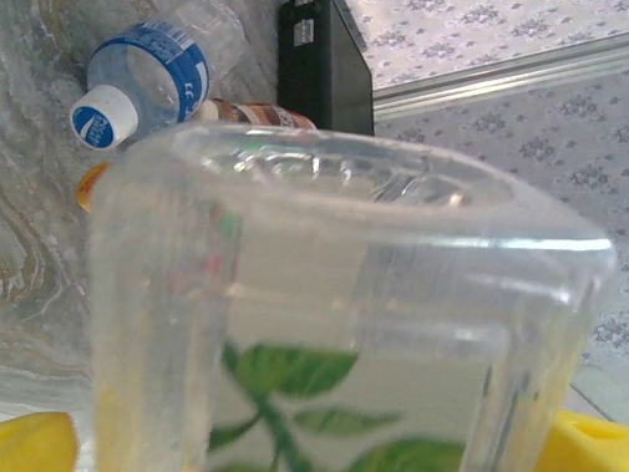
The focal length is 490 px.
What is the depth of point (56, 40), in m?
0.286
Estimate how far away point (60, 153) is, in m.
0.281
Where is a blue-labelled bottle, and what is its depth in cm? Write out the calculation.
Position in the image: (152, 72)
Endpoints: (133, 25), (177, 121)
Apparent size = √((177 - 133)² + (121 - 25)²) = 106 px
True size ≈ 6.0 cm
Depth = focal length × true size / apparent size = 490 × 6.0 / 106 = 27.7 cm
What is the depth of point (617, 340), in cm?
66.5
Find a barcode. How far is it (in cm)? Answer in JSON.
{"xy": [181, 37], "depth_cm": 29.9}
